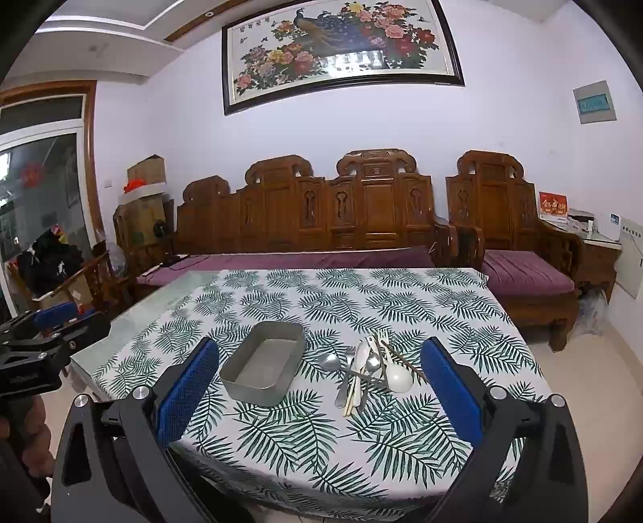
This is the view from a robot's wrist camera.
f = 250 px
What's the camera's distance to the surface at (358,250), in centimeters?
About 159.8 cm.
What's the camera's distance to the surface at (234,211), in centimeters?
About 182.8 cm.
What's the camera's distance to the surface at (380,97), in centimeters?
About 133.1 cm.
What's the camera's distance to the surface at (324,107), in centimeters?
About 145.1 cm.
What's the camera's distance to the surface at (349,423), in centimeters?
About 35.2 cm.
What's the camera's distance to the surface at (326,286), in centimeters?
About 86.2 cm.
